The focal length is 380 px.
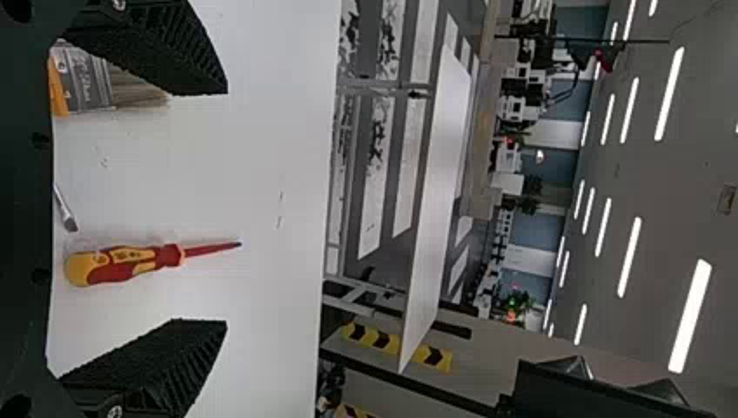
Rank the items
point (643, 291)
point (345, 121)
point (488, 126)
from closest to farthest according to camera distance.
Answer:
point (345, 121) < point (643, 291) < point (488, 126)

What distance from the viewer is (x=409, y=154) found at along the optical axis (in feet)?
11.48

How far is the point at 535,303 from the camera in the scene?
10.22 metres

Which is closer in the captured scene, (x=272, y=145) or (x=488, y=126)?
(x=272, y=145)

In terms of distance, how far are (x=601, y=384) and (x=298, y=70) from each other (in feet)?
5.83

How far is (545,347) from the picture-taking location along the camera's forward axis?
8.919 feet

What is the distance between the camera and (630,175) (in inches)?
241.99

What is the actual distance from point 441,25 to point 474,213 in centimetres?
373.0

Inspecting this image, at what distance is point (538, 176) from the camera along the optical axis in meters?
9.99

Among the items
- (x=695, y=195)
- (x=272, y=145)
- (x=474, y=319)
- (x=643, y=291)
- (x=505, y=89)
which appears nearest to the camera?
(x=272, y=145)

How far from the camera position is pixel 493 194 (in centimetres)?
728.8

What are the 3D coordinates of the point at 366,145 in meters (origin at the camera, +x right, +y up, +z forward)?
(-0.019, 0.422, 2.576)

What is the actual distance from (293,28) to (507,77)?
827.6 cm

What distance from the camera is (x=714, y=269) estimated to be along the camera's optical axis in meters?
3.29

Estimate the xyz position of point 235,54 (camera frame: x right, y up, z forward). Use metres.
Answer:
(-0.149, 0.171, 0.421)

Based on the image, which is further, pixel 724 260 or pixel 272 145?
pixel 724 260

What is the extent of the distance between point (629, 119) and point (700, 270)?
4299 millimetres

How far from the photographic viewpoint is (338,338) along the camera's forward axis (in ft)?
8.98

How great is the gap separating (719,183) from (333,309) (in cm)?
375.7

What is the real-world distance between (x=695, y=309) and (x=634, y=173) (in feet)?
10.67

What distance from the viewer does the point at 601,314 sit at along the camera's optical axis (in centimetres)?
631.9

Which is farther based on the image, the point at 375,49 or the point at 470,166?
the point at 470,166

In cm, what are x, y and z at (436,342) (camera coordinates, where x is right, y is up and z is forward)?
(47.2, -95.3, 265.9)
